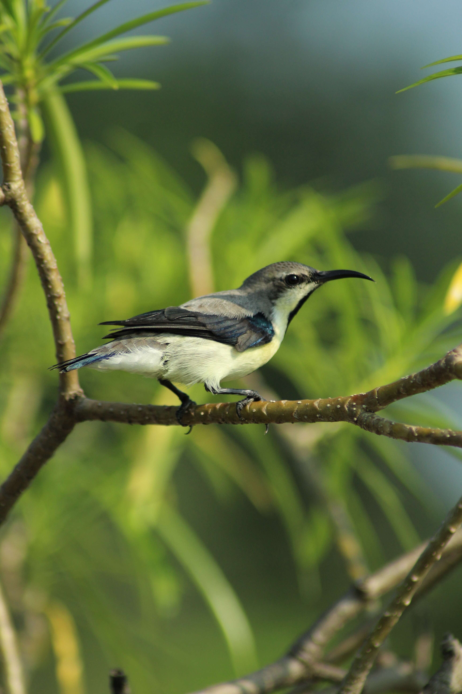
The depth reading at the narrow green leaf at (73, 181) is 28.2 centimetres.
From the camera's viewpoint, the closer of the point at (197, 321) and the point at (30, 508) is the point at (197, 321).
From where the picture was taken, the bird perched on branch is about 28.7 centimetres away.
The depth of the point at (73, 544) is 38.2 centimetres.
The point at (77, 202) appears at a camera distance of 28.6 centimetres.
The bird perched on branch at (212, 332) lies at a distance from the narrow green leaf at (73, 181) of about 6.2 centimetres.
